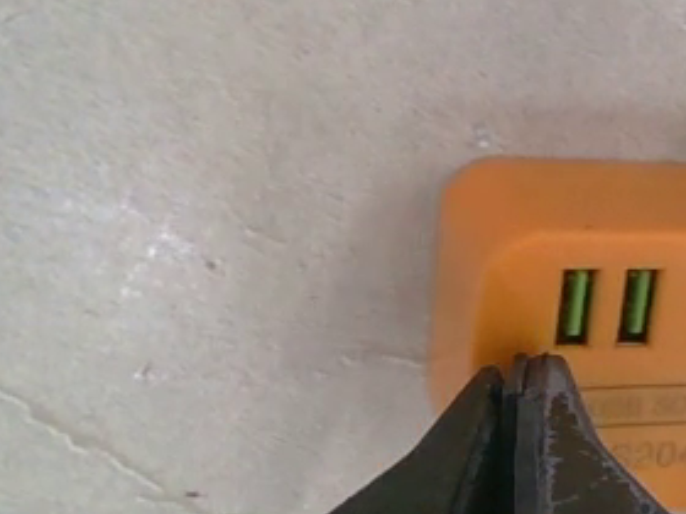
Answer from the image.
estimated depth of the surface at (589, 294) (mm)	146
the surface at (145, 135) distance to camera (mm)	165
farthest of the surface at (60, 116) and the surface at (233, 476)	surface at (233, 476)
